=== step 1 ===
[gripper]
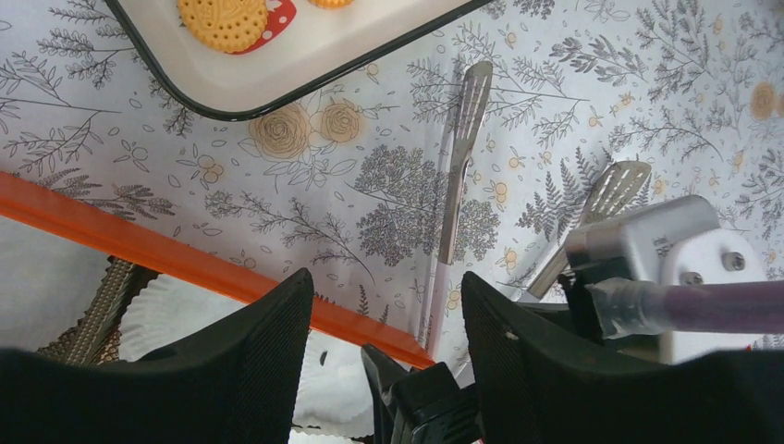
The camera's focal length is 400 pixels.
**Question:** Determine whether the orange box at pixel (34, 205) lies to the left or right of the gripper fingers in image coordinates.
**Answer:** Left.

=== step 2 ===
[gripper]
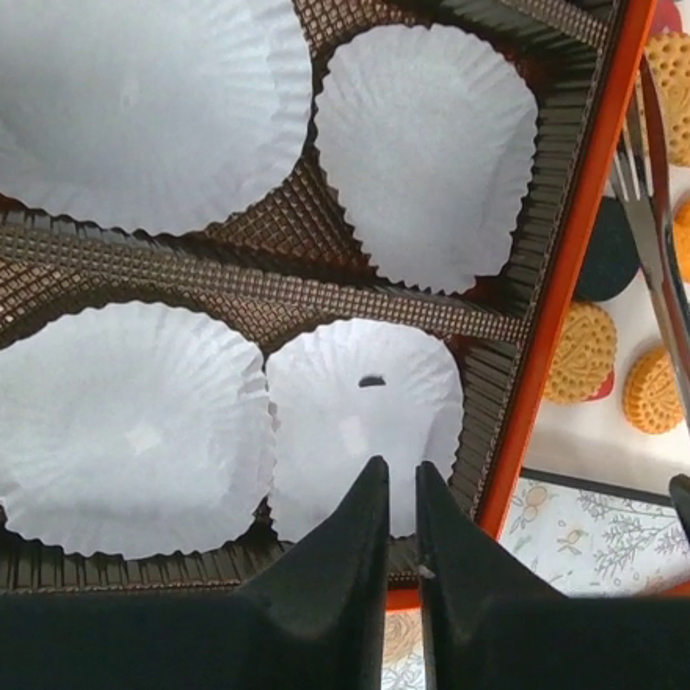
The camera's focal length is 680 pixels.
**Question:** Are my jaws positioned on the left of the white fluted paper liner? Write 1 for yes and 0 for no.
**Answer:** 0

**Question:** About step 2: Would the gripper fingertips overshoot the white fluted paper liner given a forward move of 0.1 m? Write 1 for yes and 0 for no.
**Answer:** 1

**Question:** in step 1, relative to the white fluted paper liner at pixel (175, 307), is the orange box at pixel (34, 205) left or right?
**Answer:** Left.

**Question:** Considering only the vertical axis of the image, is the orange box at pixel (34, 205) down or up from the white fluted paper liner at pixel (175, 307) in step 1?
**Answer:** Up.

